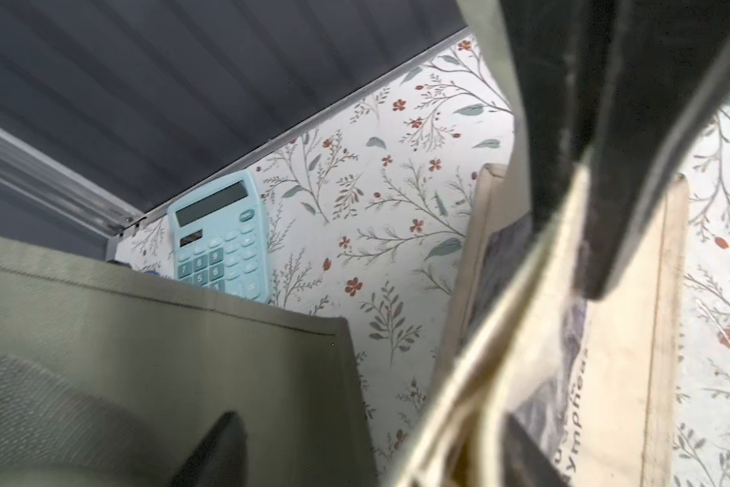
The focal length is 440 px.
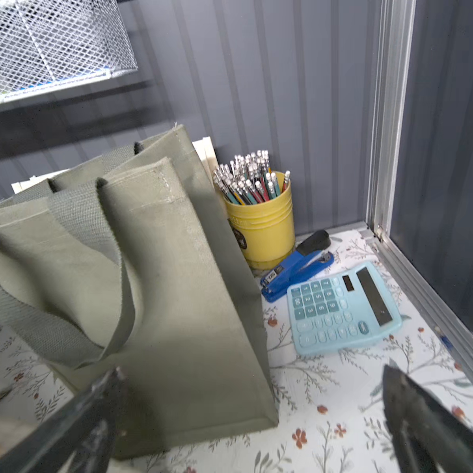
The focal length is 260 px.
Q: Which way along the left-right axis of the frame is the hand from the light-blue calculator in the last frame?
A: left
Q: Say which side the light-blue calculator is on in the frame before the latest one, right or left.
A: left
